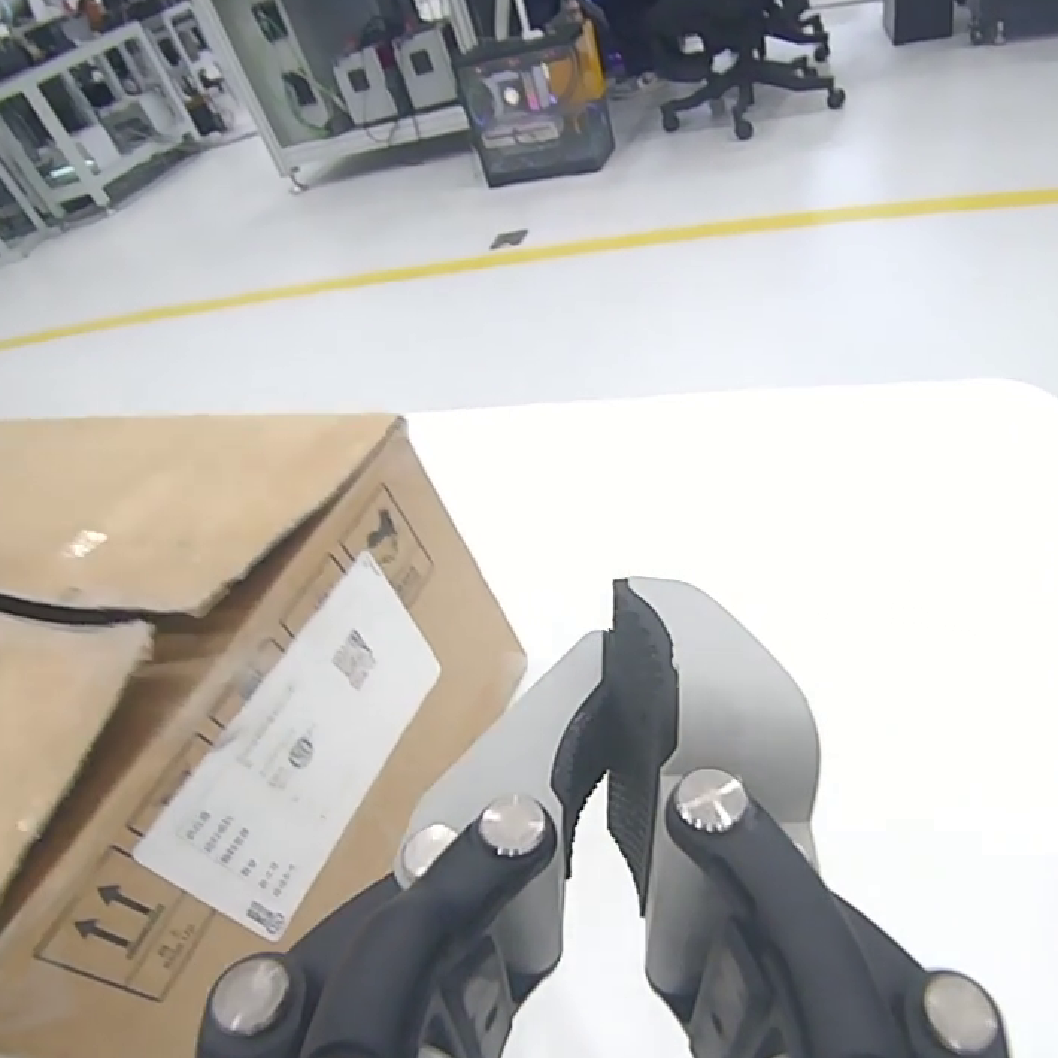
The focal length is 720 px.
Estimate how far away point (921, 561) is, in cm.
38.4
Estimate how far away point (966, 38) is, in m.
2.713
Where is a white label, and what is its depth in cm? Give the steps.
Location: (260, 814)
Edges: (202, 900), (404, 608)
Apparent size = √((404 − 202)² + (900 − 608)²) = 355 px
Physical size ≈ 12.7 cm
Distance = focal length × physical size / apparent size = 720 × 12.7 / 355 = 25.8 cm
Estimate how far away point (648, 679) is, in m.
0.108
